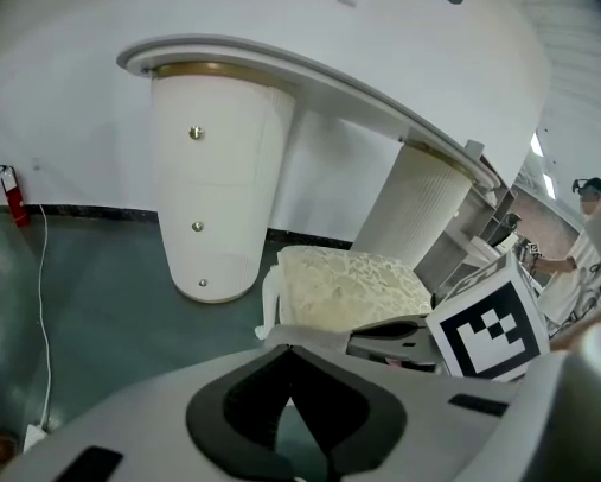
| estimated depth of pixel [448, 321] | 9.0 cm |
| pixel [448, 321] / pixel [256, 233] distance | 54.1 cm |
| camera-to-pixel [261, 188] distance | 46.7 cm |
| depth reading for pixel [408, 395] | 4.5 cm |
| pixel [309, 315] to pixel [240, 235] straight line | 35.0 cm |
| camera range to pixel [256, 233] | 57.0 cm |
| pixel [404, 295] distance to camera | 32.4 cm |
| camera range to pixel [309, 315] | 23.6 cm |
